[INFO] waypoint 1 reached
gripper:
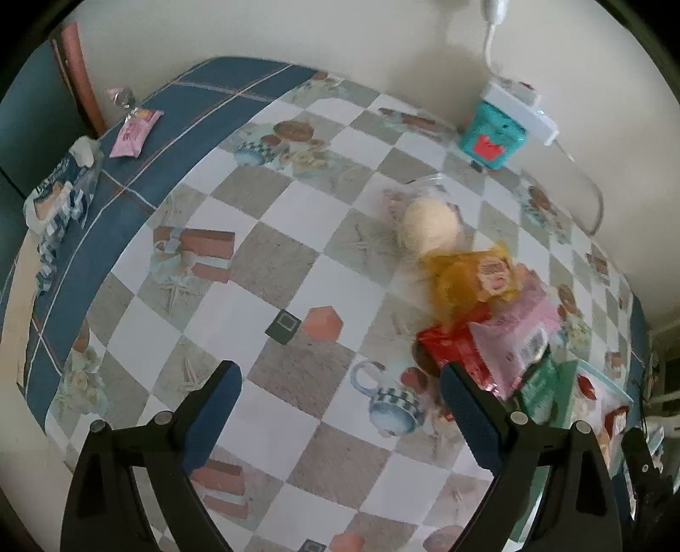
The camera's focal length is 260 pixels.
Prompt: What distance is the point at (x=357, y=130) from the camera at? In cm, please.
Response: ~28.9 centimeters

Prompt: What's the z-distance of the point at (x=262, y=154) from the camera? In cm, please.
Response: ~25.5 centimeters

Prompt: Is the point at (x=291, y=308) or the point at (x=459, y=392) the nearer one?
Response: the point at (x=459, y=392)

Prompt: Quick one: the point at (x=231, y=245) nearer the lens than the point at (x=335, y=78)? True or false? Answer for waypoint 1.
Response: true

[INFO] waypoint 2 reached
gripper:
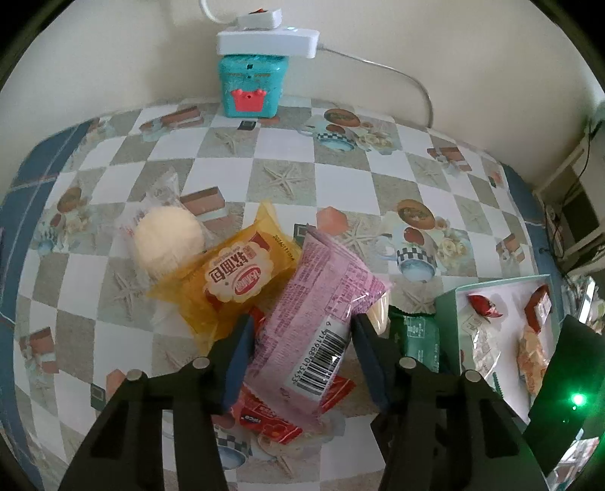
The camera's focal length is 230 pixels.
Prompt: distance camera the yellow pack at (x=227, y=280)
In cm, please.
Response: ~13.0 centimeters

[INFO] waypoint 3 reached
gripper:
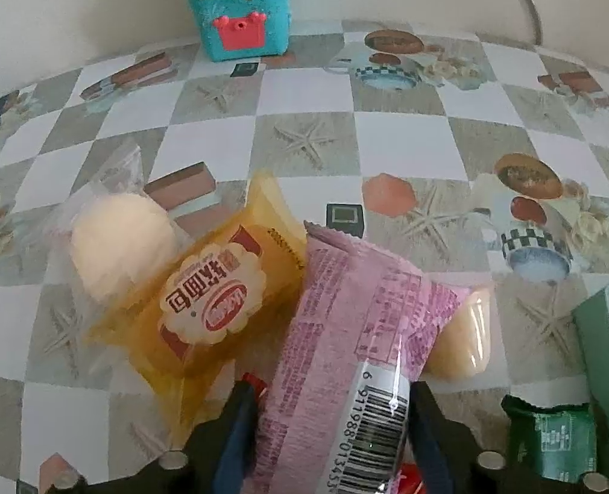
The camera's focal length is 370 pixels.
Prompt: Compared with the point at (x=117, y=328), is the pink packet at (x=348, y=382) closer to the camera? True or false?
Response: true

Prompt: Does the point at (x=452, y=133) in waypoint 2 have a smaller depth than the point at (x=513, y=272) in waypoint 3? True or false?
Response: false

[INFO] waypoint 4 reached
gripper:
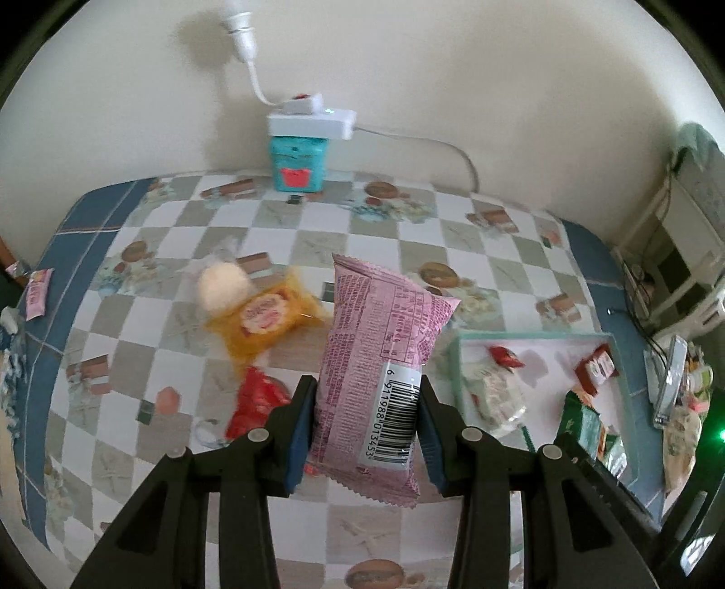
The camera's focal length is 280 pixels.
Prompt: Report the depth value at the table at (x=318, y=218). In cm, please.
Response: ~35.9 centimeters

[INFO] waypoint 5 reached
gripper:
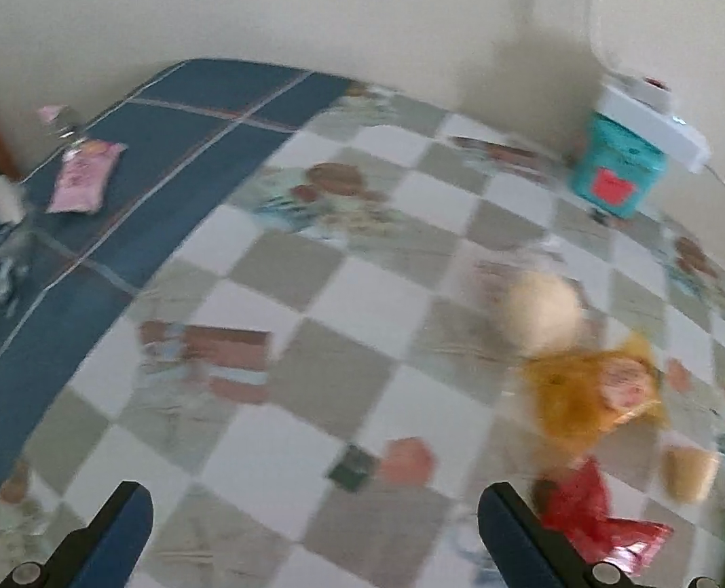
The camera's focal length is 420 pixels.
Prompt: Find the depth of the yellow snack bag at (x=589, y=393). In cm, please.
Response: ~20.4 centimeters

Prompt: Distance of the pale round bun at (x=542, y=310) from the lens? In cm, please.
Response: ~23.9 centimeters

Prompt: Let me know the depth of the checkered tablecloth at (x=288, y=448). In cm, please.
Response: ~21.3 centimeters

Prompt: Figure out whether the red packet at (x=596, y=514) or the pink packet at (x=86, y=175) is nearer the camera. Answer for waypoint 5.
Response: the red packet

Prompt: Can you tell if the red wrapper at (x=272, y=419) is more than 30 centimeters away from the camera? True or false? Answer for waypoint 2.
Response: false

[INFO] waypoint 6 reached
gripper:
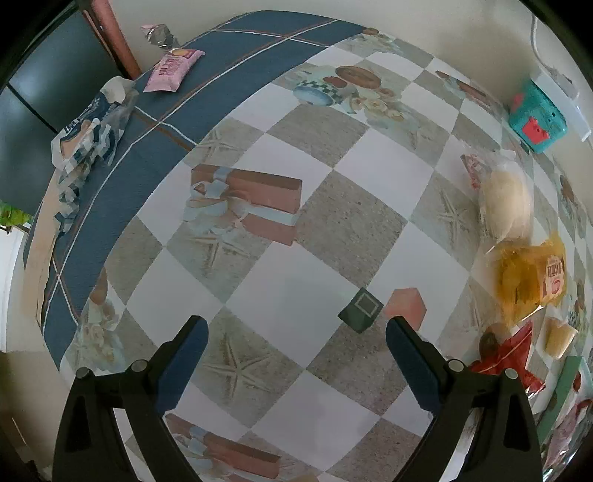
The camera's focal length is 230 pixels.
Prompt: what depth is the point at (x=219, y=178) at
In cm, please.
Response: ~16.1 centimeters

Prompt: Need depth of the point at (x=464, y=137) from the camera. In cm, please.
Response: ~16.4 centimeters

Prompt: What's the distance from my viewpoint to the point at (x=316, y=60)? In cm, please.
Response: ~19.5 centimeters

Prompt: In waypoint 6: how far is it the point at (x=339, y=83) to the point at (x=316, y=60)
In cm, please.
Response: ~5.7 centimeters

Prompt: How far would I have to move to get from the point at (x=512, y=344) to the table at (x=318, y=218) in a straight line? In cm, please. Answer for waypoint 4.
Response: ~29.4 centimeters

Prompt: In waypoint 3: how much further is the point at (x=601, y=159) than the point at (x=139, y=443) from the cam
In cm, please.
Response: ~8.0 centimeters

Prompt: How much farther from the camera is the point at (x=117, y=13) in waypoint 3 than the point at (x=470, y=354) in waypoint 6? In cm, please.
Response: 16.6 centimeters

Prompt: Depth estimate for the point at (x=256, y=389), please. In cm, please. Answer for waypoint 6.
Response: ~12.6 centimeters

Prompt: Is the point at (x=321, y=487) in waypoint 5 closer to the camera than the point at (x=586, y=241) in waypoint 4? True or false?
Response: true

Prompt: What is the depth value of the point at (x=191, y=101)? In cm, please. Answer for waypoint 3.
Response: ~26.1 centimeters

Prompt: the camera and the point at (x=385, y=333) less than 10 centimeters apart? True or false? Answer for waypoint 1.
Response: false

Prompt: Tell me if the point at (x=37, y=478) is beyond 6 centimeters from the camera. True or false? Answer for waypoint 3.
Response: true

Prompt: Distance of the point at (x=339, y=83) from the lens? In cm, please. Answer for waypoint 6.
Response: ~18.2 centimeters

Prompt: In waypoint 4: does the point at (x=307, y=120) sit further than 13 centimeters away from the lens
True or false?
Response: true

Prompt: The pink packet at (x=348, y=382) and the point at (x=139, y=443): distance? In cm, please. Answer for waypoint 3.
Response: ~11.8 centimeters

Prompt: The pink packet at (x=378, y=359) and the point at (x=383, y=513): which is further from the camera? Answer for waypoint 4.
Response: the point at (x=383, y=513)

